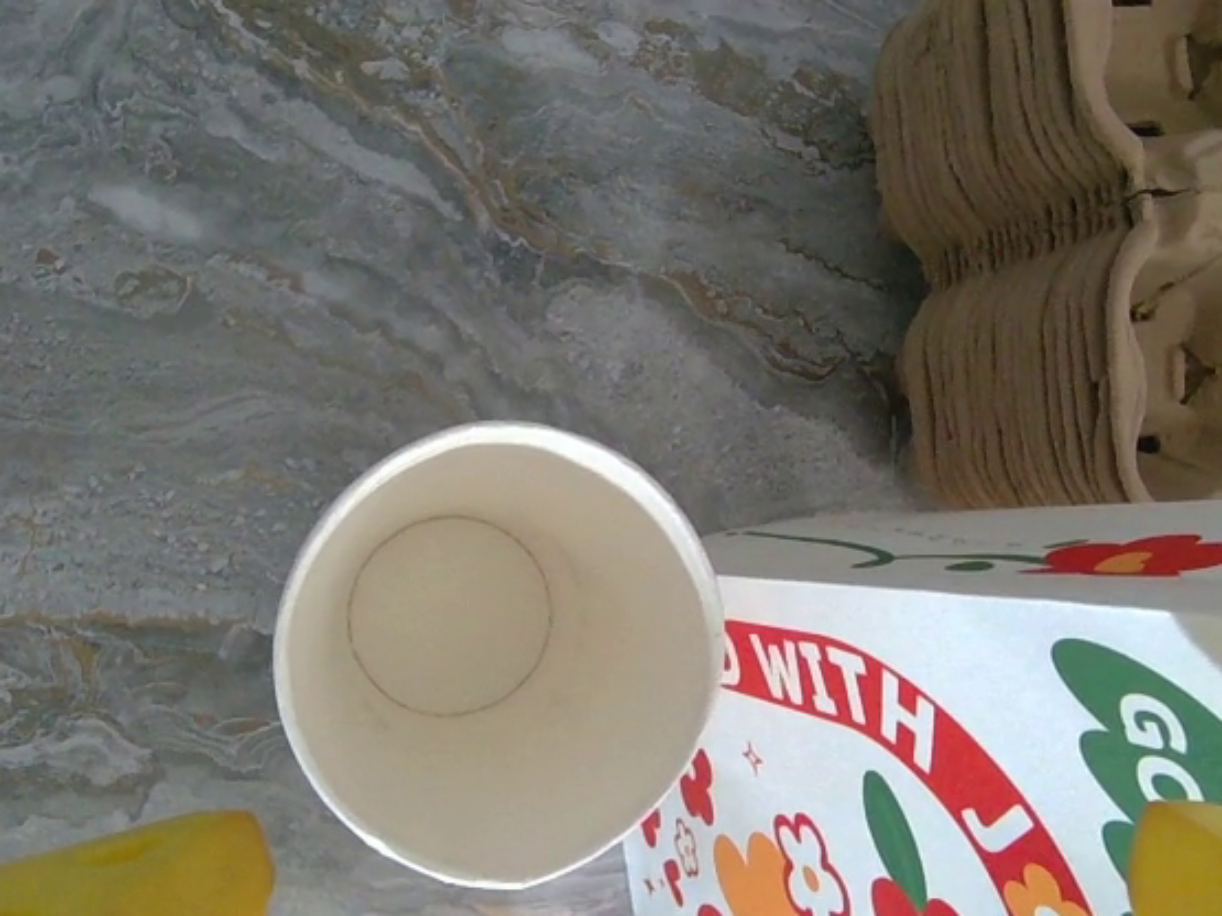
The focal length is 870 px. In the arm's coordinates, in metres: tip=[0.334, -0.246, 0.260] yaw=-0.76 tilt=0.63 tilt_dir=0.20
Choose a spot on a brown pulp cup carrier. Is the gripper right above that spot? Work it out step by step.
Brown pulp cup carrier: at (1172, 307)
Spot straight below the gripper: (462, 675)
Error right in the image ≈ 0.241 m
Error up in the image ≈ 0.127 m
Image right, in the arm's axes = (cos(yaw), sin(yaw)) = (cos(-0.76), sin(-0.76)) = (0.725, -0.689)
Image up, in the arm's axes = (-sin(yaw), cos(yaw)) = (0.689, 0.725)
Move = error right * image right + error up * image up = 0.241 * (0.725, -0.689) + 0.127 * (0.689, 0.725) = (0.262, -0.074) m
Target = tip + move = (0.334, -0.246) + (0.262, -0.074) = (0.596, -0.320) m
Distance to move = sqrt(0.262^2 + (-0.074)^2) = 0.272 m
Lined up (within 0.02 m)? 0.272 >= 0.02, so no
